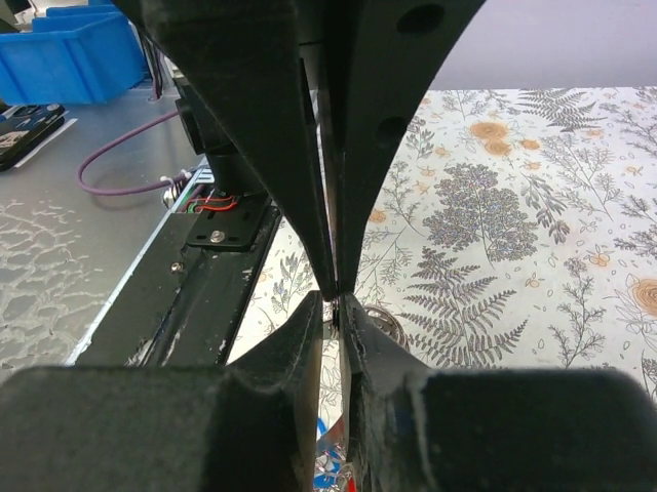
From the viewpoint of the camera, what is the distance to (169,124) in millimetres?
607

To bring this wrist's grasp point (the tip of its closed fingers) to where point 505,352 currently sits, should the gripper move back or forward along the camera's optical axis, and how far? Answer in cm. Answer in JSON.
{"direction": "forward", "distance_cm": 14.7}

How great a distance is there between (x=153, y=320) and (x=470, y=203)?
0.325 m

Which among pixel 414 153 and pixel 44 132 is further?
pixel 44 132

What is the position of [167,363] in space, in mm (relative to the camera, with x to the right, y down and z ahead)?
(-131, 90, 319)

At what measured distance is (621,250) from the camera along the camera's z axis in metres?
0.350

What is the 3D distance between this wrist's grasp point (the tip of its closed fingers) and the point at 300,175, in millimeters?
61

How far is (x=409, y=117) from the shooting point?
0.091 m

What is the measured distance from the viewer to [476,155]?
472 millimetres

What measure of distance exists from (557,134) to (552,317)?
28.0 centimetres

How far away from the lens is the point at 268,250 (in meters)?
0.398

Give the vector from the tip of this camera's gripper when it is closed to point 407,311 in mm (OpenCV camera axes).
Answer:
(62, 31, 181)

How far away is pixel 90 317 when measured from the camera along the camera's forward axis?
35.7 centimetres

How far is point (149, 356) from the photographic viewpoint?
1.062 ft

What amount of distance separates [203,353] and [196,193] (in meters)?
0.226

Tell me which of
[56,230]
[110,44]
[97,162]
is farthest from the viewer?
[110,44]

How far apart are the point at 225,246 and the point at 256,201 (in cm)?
6.9

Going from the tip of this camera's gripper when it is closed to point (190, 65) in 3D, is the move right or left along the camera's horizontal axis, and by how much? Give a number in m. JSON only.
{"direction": "left", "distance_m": 0.022}

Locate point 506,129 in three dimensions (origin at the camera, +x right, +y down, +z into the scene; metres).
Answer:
(0.221, -0.153, 0.505)

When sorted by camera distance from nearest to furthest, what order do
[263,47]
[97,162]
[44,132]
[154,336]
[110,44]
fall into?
1. [263,47]
2. [154,336]
3. [97,162]
4. [44,132]
5. [110,44]

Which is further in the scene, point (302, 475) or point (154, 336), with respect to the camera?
point (154, 336)

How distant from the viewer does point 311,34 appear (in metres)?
0.087

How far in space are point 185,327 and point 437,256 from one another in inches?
9.10

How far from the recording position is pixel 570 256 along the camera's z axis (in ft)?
1.154

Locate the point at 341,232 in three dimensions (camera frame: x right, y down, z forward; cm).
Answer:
(0.3, -0.6, 12.2)

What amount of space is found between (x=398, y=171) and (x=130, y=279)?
1.005 ft
